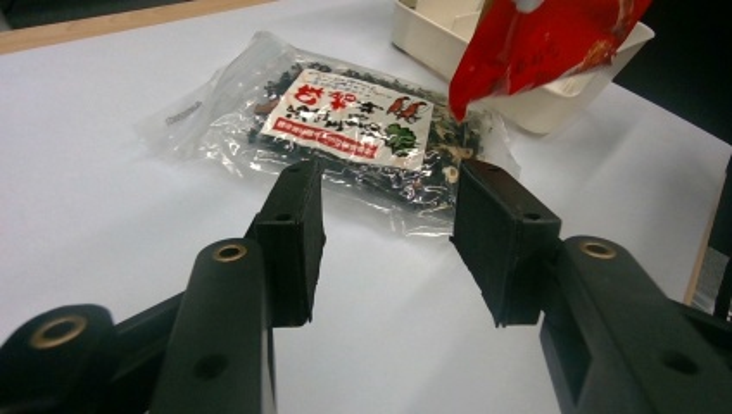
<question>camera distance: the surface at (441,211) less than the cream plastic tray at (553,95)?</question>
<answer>Yes</answer>
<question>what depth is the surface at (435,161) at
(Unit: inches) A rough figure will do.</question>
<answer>11 in</answer>
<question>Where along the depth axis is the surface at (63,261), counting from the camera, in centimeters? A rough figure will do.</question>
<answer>20 cm</answer>
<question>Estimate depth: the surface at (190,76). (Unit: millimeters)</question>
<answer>332 mm</answer>
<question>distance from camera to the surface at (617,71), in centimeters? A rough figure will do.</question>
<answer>37 cm</answer>
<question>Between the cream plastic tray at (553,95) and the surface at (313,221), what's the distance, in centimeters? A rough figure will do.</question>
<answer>31 cm</answer>
